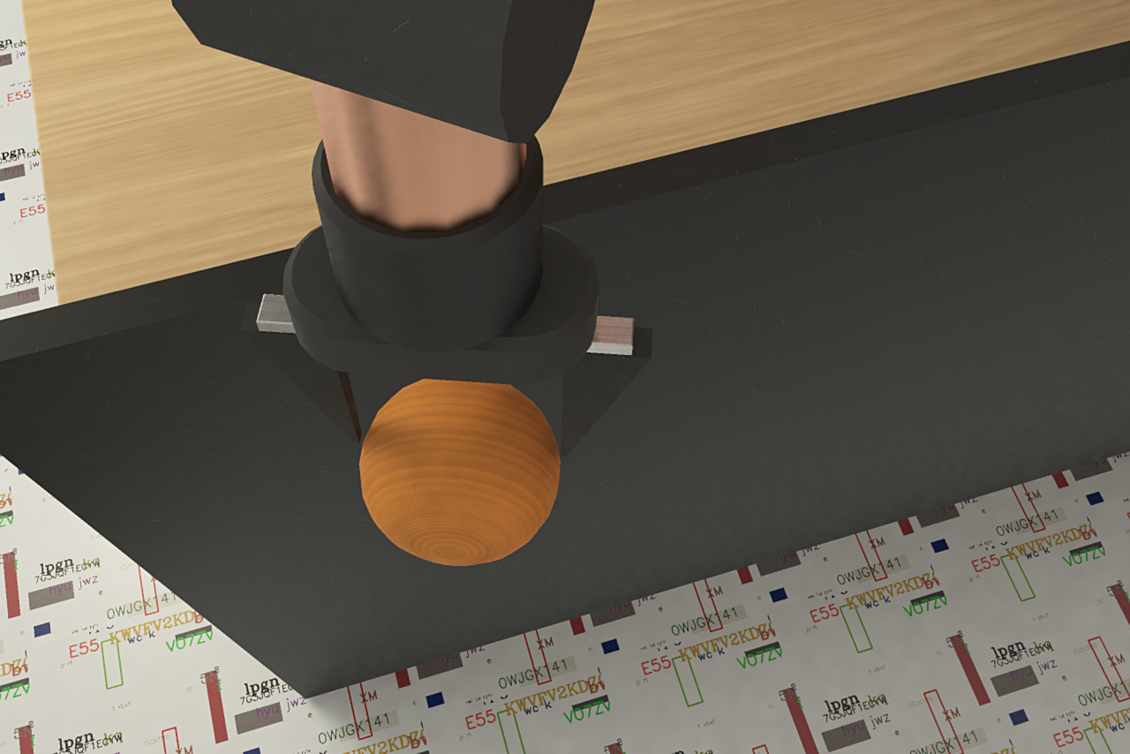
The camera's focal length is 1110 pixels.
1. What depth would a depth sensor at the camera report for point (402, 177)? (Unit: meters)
The camera is 0.282 m from point (402, 177).
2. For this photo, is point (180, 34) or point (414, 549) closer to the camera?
It looks like point (414, 549) is nearer.
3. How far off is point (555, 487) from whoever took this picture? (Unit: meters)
Somewhere near 0.450 m.
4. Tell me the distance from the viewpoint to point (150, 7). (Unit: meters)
That's 0.751 m.
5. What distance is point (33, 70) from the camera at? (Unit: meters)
0.727 m from the camera.
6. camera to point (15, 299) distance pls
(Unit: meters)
1.384 m or so.
